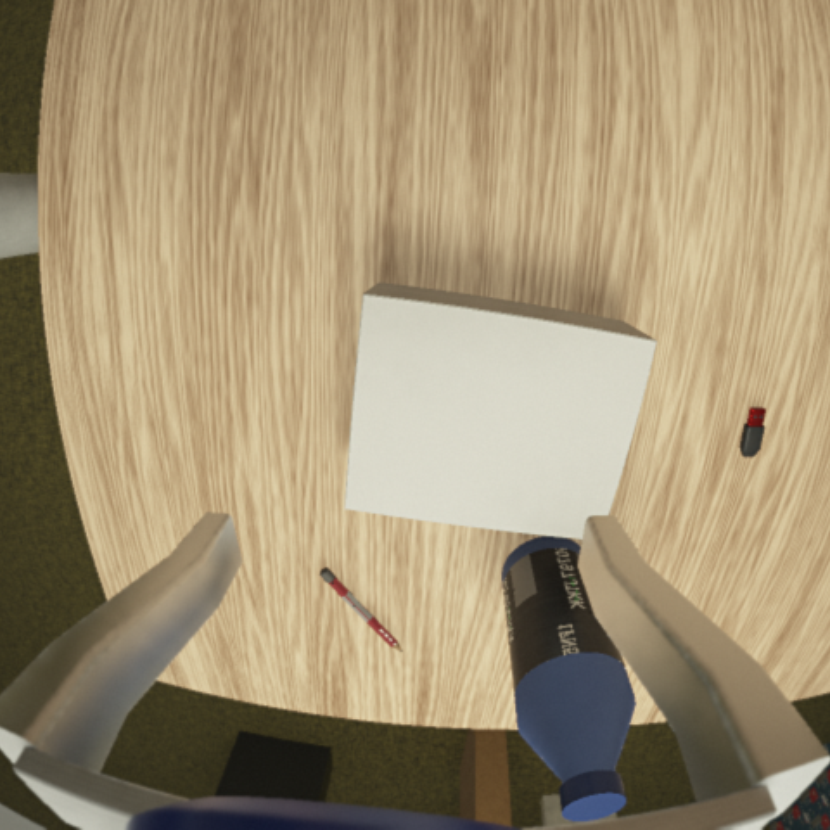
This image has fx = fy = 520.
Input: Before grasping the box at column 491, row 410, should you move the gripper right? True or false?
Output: True
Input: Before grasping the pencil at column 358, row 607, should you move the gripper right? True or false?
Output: False
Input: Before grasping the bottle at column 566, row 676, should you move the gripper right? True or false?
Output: True
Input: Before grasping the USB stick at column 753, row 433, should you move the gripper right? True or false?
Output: True
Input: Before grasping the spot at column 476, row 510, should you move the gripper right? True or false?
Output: True
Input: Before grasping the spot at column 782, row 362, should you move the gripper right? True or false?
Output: True
